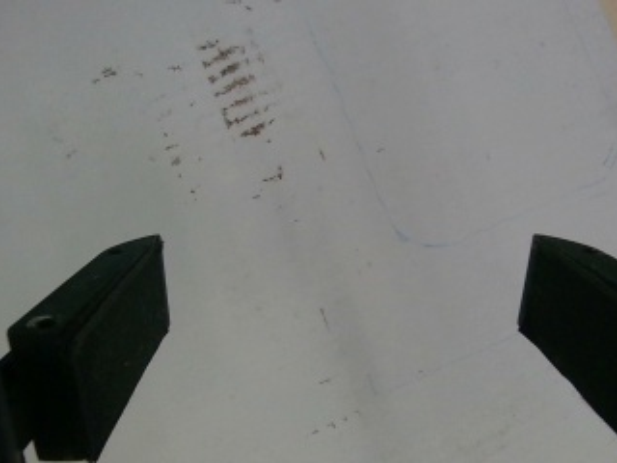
Depth estimate for the spot at (442, 408), please. No need to be exact. 27 cm
Judging from the image, how far is the spot at (452, 261) from the spot at (546, 24)? No need to be exact. 18 cm
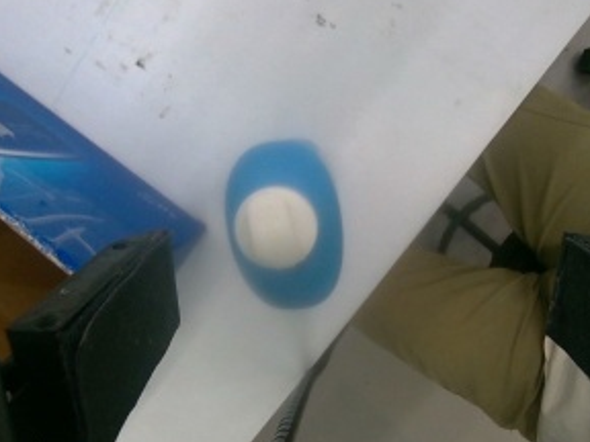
Depth estimate for the spot at (545, 103), please. No need to be exact. 47 cm
Judging from the image, how far is the spot at (476, 426) from the spot at (148, 332)? No need to be exact. 116 cm
